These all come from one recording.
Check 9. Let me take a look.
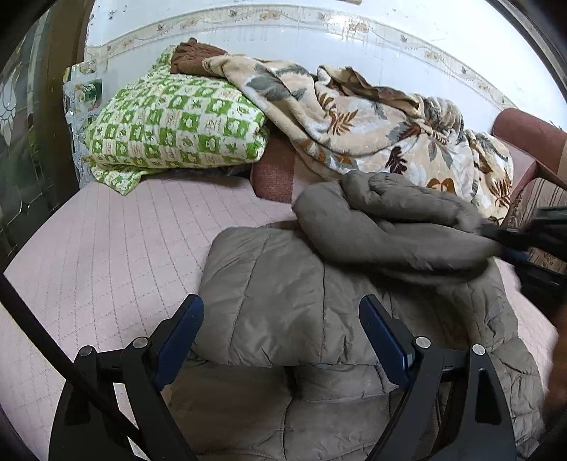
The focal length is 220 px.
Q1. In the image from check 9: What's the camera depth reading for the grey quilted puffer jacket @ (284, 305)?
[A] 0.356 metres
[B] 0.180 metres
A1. B

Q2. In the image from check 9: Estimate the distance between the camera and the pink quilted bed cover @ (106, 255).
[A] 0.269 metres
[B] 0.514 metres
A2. A

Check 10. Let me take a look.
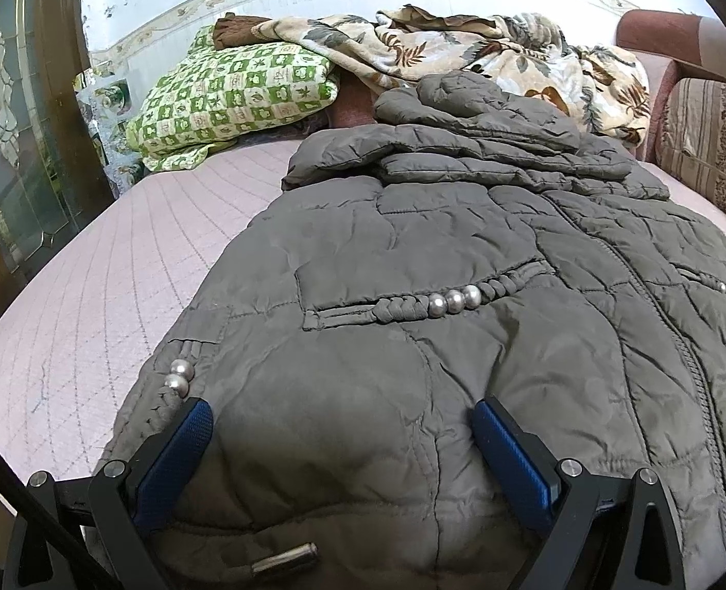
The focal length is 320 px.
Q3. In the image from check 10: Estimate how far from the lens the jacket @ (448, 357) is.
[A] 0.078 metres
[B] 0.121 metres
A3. B

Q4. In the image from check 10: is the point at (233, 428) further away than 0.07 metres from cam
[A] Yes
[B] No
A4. A

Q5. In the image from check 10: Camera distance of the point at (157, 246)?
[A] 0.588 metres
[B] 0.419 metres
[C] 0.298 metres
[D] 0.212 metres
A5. C

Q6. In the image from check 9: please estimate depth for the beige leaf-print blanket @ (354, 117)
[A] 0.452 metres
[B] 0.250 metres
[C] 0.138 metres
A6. A

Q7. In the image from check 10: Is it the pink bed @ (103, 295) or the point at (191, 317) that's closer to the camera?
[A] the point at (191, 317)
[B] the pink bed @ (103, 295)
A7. A

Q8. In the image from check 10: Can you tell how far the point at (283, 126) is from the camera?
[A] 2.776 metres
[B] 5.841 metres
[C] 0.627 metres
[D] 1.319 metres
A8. C

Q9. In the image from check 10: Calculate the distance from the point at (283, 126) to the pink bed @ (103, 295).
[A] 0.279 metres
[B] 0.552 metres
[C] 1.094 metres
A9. B

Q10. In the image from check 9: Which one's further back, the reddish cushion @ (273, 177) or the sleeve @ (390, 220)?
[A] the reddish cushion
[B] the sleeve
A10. A

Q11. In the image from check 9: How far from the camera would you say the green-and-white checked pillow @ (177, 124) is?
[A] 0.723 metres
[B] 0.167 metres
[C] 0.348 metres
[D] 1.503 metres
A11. C

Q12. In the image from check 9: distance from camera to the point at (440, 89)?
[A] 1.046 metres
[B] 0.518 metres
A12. B

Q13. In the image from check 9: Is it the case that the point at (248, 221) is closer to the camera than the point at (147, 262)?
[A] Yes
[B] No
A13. B

